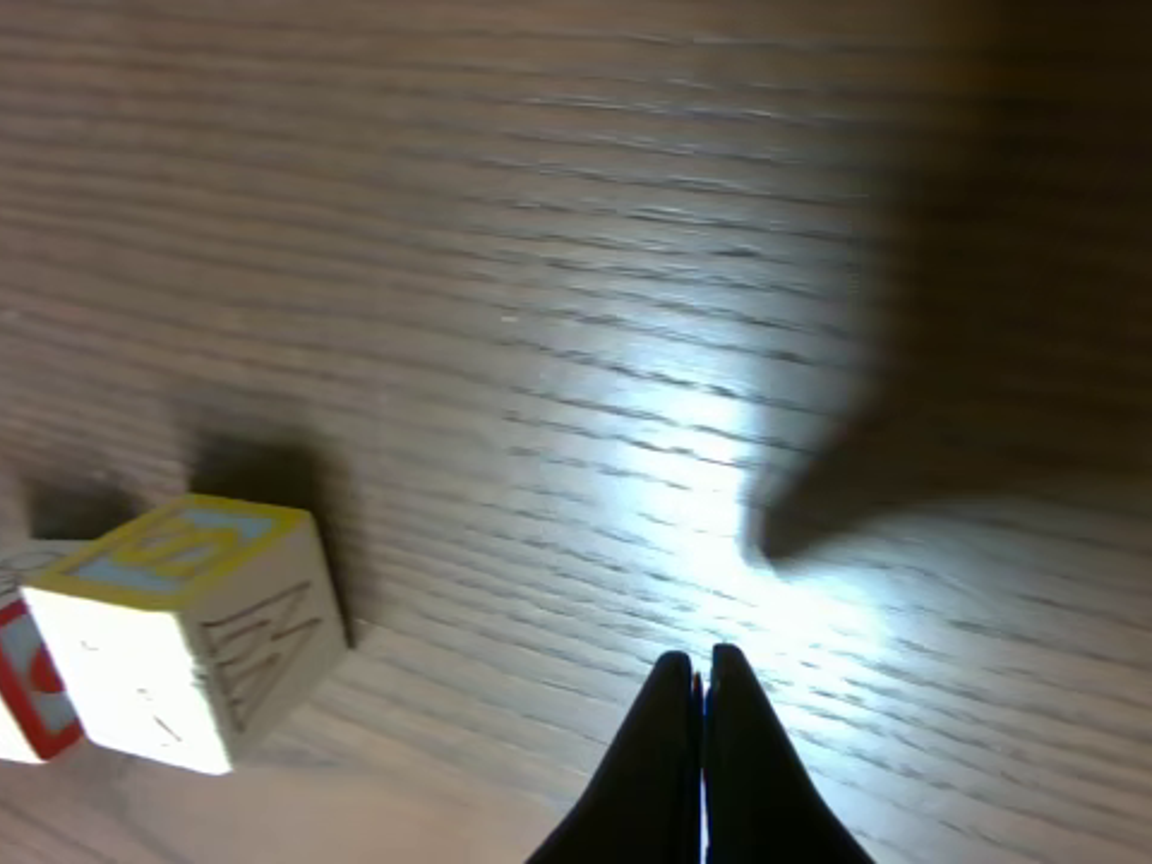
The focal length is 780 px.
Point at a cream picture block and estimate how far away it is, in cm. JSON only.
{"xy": [190, 620], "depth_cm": 11.1}
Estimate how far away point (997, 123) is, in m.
0.079
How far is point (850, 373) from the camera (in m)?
0.094
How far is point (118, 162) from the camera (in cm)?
11.5
